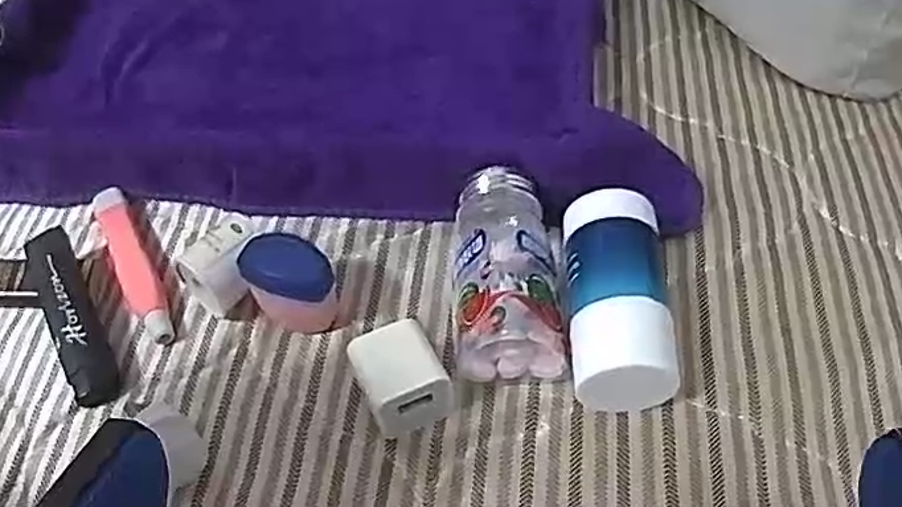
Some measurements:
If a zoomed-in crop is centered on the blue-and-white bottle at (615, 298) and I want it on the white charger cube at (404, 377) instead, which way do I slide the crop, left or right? left
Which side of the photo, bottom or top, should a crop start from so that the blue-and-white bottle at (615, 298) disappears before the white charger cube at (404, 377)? top
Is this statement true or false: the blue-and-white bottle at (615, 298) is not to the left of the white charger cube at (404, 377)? true
